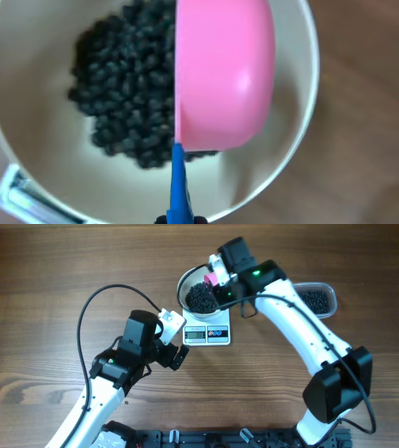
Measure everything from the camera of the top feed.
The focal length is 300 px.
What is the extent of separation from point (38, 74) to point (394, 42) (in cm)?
27.6

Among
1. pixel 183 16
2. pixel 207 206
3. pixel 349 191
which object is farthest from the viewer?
pixel 349 191

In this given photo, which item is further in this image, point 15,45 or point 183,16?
point 15,45

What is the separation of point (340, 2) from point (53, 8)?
22.3 cm

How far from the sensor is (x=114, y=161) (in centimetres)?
19.6

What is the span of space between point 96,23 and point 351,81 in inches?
8.19

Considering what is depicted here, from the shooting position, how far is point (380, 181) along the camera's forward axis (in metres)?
0.26

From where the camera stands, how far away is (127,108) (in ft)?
0.63

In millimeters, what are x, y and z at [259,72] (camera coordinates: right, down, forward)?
(23, -15, 115)

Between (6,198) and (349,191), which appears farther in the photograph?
(349,191)

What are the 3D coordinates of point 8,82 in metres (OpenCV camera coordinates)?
(-0.104, -0.016, 0.156)

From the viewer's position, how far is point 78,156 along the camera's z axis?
18.5cm

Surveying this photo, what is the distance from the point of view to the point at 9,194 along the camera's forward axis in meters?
0.23

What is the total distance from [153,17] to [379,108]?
0.656 ft

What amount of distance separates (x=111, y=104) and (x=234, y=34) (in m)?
0.11

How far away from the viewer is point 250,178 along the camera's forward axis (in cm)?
16.0

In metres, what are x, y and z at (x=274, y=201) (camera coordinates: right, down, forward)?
(0.063, 0.076, 0.253)

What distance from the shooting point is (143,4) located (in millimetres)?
206

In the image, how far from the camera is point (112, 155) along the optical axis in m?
0.20

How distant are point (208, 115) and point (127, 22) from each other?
0.12 m

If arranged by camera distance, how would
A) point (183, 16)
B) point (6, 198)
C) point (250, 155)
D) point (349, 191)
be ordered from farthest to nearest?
point (349, 191) > point (6, 198) > point (250, 155) > point (183, 16)

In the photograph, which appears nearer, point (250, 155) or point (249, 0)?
point (249, 0)

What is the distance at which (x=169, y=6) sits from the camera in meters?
0.20
